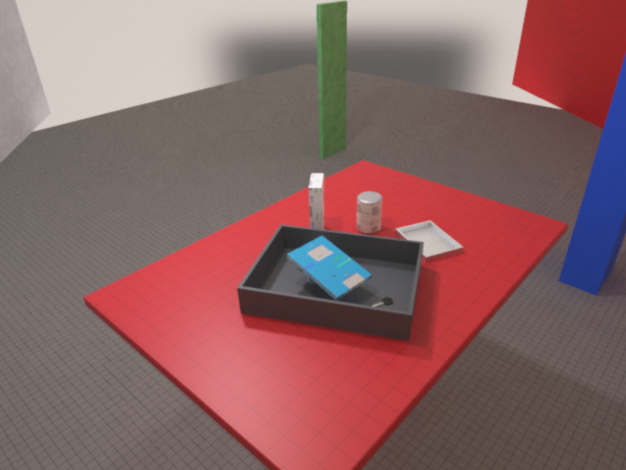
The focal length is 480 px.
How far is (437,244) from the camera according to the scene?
1.375 meters

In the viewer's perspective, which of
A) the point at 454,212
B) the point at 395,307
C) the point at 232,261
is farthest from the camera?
the point at 454,212

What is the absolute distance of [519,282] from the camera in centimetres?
123.8

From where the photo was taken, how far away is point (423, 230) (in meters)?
1.443

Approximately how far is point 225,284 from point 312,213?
12.36 inches

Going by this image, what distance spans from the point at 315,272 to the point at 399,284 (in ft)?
0.739

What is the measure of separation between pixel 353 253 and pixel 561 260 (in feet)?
6.016

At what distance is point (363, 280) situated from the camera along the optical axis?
1163 millimetres

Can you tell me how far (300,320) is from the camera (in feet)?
3.632

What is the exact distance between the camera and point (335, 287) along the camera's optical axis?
1128 millimetres

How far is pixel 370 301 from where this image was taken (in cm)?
116.6

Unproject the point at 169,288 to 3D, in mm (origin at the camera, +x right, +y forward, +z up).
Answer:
(-367, 1240, -137)

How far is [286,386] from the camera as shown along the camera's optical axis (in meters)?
0.953

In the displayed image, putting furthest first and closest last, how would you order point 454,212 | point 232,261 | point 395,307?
point 454,212 → point 232,261 → point 395,307

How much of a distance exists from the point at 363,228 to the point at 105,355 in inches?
54.27

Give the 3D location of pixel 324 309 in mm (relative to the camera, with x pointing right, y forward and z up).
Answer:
(26, 1069, -165)

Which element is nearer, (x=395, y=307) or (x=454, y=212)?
(x=395, y=307)

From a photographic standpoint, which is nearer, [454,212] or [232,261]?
[232,261]

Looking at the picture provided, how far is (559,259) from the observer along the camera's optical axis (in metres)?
2.648

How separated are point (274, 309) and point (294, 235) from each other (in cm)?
29.6

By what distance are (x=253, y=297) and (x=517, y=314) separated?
162.5 centimetres

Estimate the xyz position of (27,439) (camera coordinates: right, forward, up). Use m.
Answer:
(-1.042, 1.781, -0.743)
